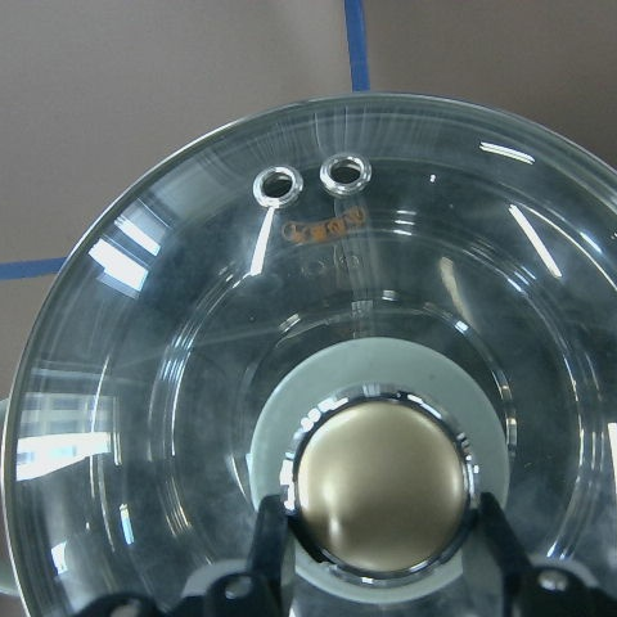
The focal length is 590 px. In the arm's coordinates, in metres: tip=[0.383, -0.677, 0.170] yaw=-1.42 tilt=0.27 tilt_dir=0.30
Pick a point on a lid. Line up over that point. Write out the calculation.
Lid: pixel (473, 283)
Where the gripper would land: (377, 528)
Offset right in the image ≈ 0.037 m
Offset up in the image ≈ 0.074 m
Image right, in the arm's axes = (cos(yaw), sin(yaw)) = (cos(-1.42), sin(-1.42)) = (0.150, -0.989)
Image up, in the arm's axes = (-sin(yaw), cos(yaw)) = (0.989, 0.150)
Move = offset right × image right + offset up × image up = 0.037 × (0.150, -0.989) + 0.074 × (0.989, 0.150) = (0.079, -0.025) m
New position = tip + move = (0.383, -0.677) + (0.079, -0.025) = (0.462, -0.702) m
Length of the move = √(0.079² + (-0.025)²) = 0.083 m
Lined up already (within 0.02 m)? 0.083 ≥ 0.02, so no
